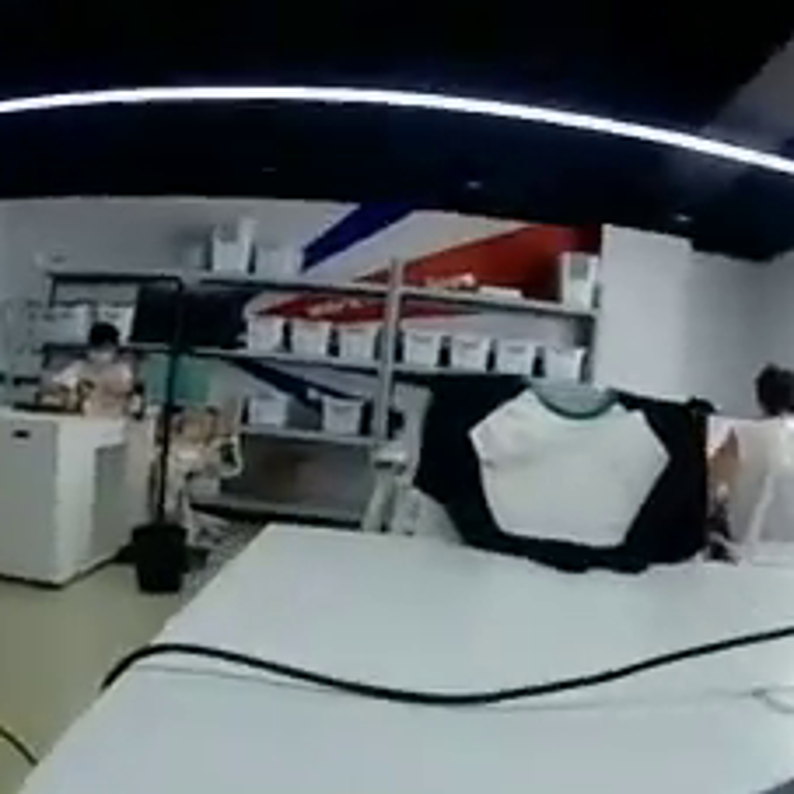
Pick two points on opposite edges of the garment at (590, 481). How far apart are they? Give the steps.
Real size ≈ 46.5 cm
Edge pixels: (419, 460), (704, 495)
Apparent size = √((704 - 419)² + (495 - 460)²) = 287 px
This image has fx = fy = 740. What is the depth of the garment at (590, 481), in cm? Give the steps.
Distance = focal length · real size / apparent size = 740 · 46.5 / 287 = 119.9 cm
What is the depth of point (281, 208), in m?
5.244
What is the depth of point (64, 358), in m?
5.013
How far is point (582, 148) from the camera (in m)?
4.475
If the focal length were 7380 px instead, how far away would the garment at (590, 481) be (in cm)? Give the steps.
Distance = focal length · real size / apparent size = 7380 · 46.5 / 287 = 1195.7 cm
